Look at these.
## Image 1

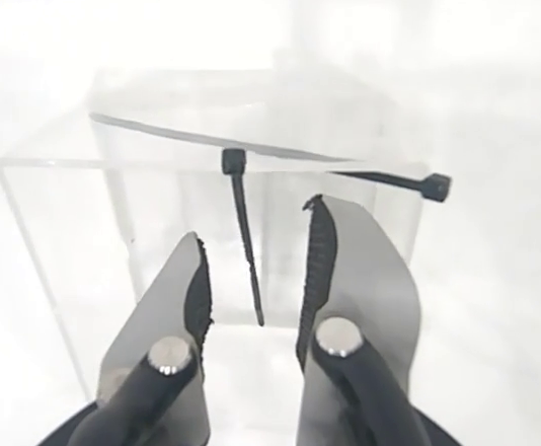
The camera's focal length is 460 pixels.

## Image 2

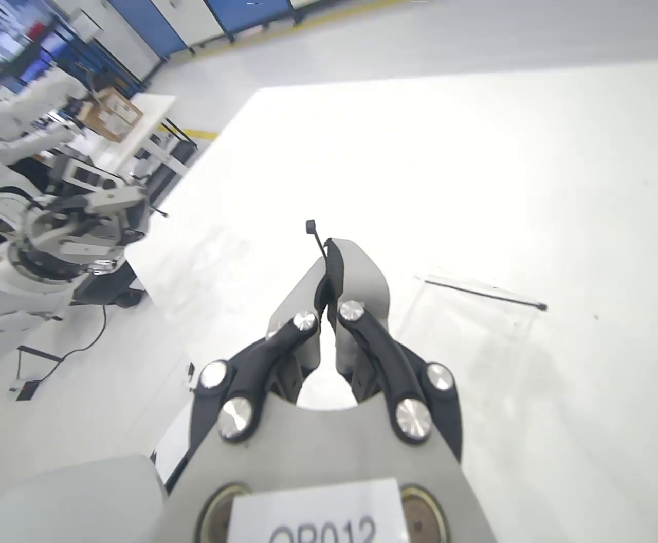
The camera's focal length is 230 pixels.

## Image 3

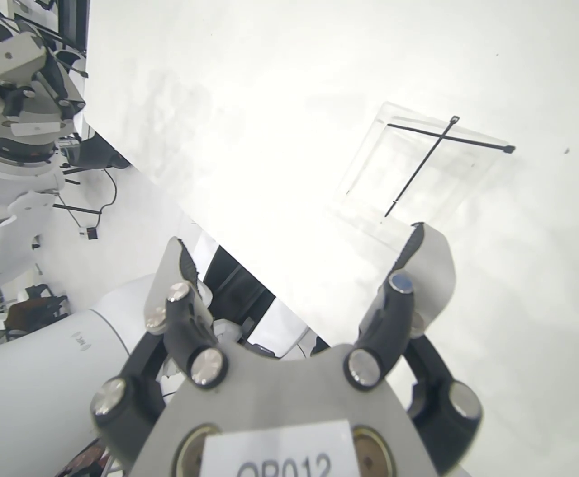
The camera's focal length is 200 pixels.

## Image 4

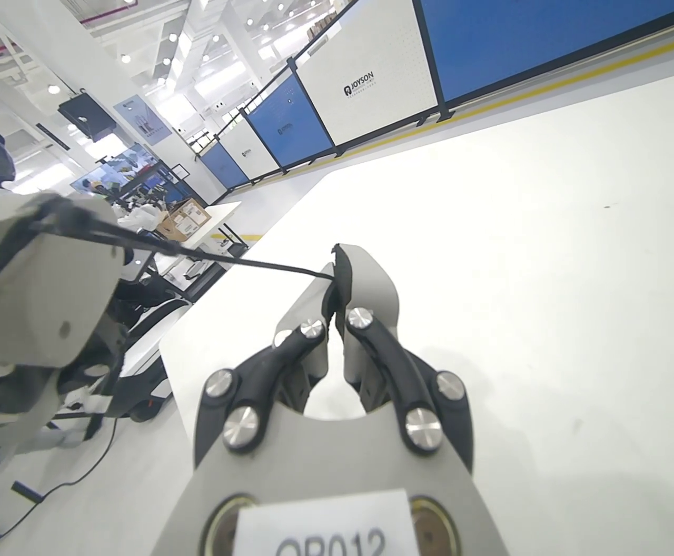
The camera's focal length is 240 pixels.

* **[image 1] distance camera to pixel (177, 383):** 82 mm
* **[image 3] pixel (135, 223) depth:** 1542 mm
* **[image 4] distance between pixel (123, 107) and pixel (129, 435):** 3243 mm
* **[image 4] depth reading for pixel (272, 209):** 2475 mm
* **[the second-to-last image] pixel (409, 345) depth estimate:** 82 mm
